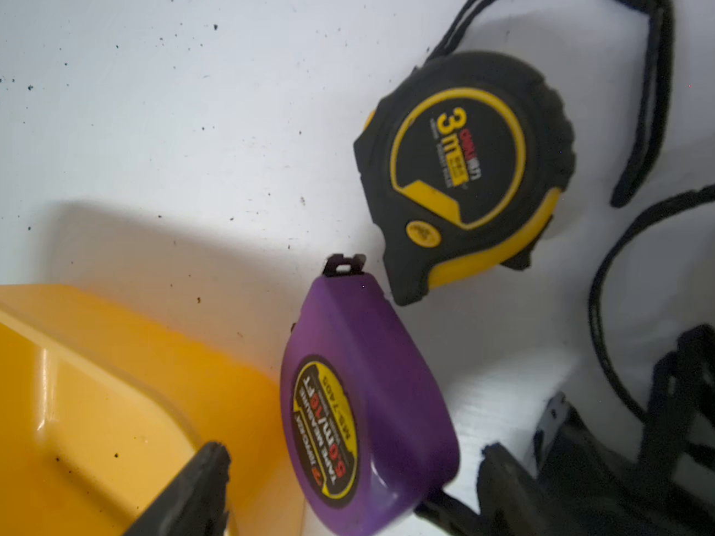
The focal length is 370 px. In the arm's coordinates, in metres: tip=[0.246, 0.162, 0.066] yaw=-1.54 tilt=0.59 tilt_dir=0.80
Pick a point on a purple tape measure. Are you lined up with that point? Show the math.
Purple tape measure: at (362, 416)
Going straight down, the gripper lands at: (357, 451)
Offset right in the image ≈ 0.001 m
Offset up in the image ≈ 0.009 m
Image right, in the arm's axes = (cos(yaw), sin(yaw)) = (cos(-1.54), sin(-1.54)) = (0.031, -1.000)
Image up, in the arm's axes = (-sin(yaw), cos(yaw)) = (1.000, 0.031)
Move = offset right × image right + offset up × image up = 0.001 × (0.031, -1.000) + 0.009 × (1.000, 0.031) = (0.009, -0.001) m
New position = tip + move = (0.246, 0.162) + (0.009, -0.001) = (0.255, 0.161) m
Distance to move = √(0.009² + (-0.001)²) = 0.009 m
Lined up (within 0.02 m)? 0.009 < 0.02, so yes
